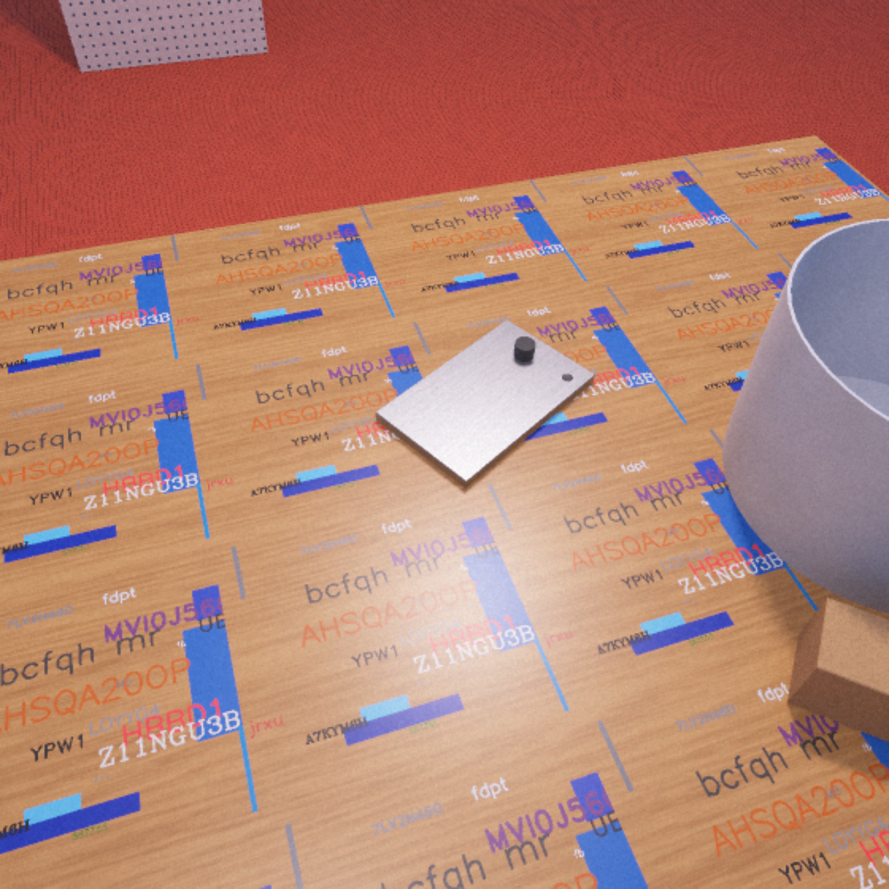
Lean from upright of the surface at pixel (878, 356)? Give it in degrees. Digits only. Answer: 3
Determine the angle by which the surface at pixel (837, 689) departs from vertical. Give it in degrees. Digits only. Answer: 0
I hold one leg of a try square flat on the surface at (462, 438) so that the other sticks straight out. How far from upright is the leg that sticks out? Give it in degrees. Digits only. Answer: 0
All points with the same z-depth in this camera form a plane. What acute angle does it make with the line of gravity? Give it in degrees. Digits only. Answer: 49
